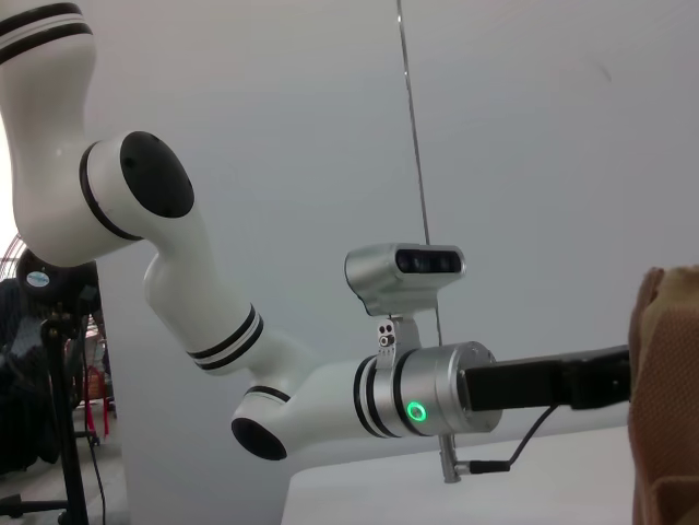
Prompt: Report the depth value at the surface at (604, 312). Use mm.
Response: 796 mm

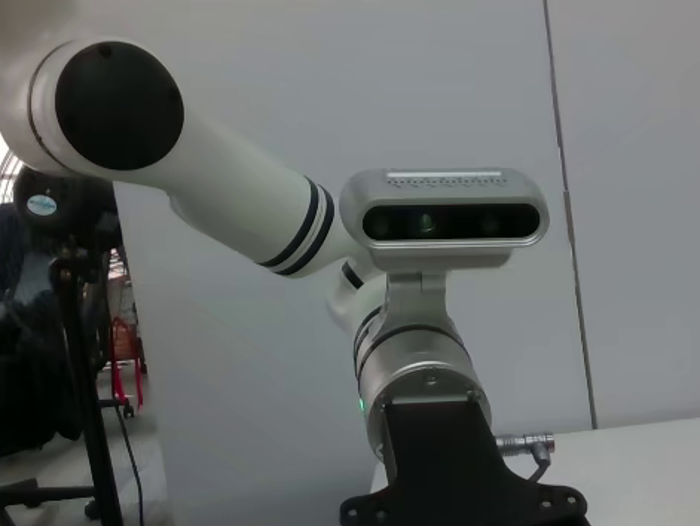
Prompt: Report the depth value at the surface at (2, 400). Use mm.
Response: 2642 mm

